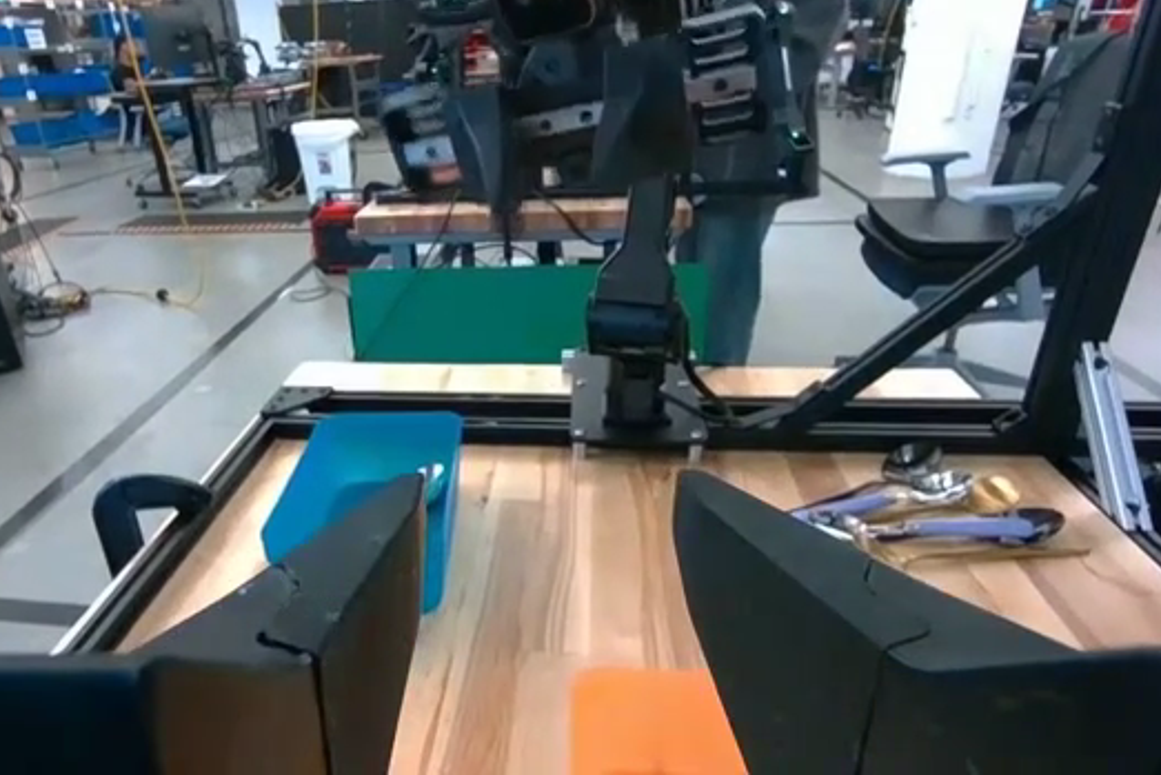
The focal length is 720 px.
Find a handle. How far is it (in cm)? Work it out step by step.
Pixel: (138, 494)
Opposite edges: (97, 539), (180, 479)
Apparent size = √((180 − 97)² + (539 − 479)²) = 102 px
Real size ≈ 8.9 cm
Depth = focal length × real size / apparent size = 720 × 8.9 / 102 = 62.8 cm
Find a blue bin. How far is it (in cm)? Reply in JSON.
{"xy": [369, 449], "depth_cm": 65.3}
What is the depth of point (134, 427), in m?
2.67
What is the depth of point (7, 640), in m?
1.73
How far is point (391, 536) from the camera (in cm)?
8.1
